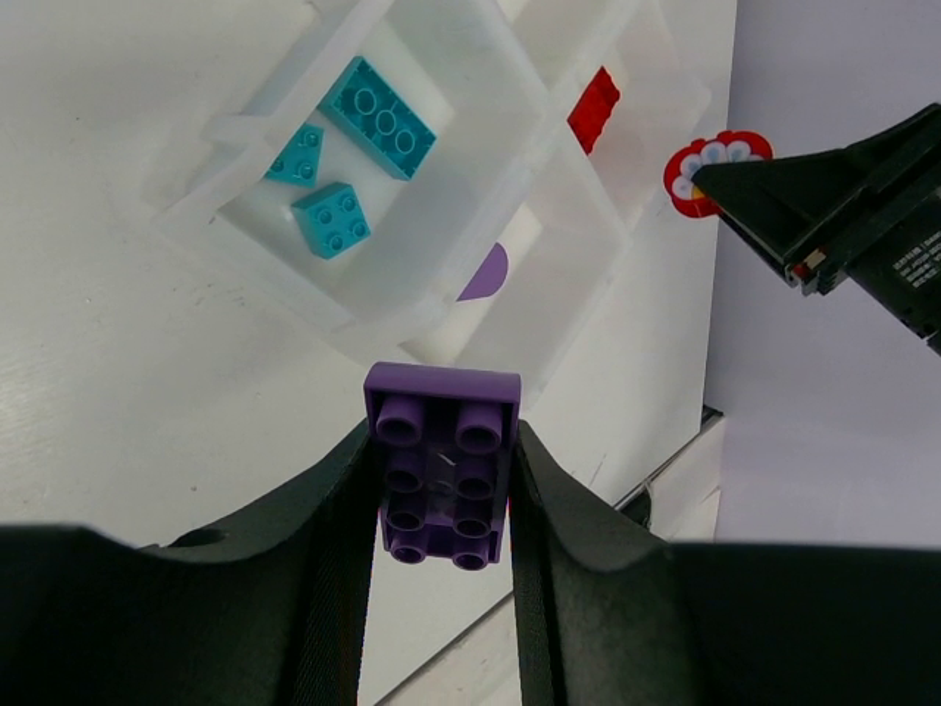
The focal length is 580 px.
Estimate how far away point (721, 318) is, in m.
0.743
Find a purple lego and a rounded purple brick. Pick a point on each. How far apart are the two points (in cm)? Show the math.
Purple lego: pixel (443, 422), depth ≈ 12.2 cm
Rounded purple brick: pixel (400, 419), depth ≈ 11.2 cm
Offset in the image plane ≈ 0.8 cm
Depth offset = 12.2 - 11.2 = 1.0 cm
Total distance = √(offset in the image plane² + depth offset²) = √(0.8² + 1.0²) = 1.3 cm
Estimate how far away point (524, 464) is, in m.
0.109
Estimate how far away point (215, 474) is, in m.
0.338
